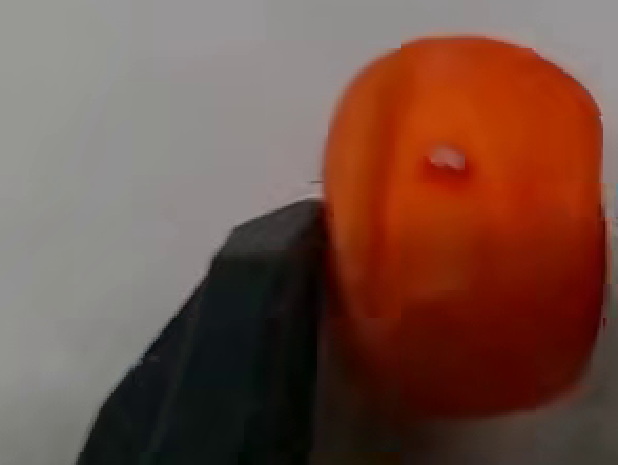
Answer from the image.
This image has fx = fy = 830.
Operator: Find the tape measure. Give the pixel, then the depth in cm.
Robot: tape measure not visible
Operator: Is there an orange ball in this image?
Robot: yes
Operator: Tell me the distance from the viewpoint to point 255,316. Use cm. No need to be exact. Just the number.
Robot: 7
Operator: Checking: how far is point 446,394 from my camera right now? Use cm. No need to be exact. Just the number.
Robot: 9
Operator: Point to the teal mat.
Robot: no teal mat in this image
